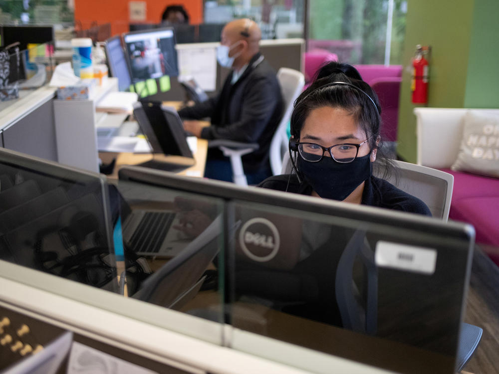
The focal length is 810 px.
**width of the man wearing blue surgical mask located at (240,103)? A rough figure will do. Tell me briefly.**
About 0.5 m.

**Looking at the woman wearing black face mask located at (340,144), how wide is it? A rough figure will do. Tell me briefly.**
Looks like 0.4 m.

**how far is the man wearing blue surgical mask located at (240,103) from the woman's eyeglasses located at (333,150) in real life
A rough figure will do. Tell me briefly.**
Somewhere around 2.1 m.

**the man wearing blue surgical mask located at (240,103) vs the woman wearing black face mask located at (340,144), which is further away
Tell me briefly.**
The man wearing blue surgical mask is more distant.

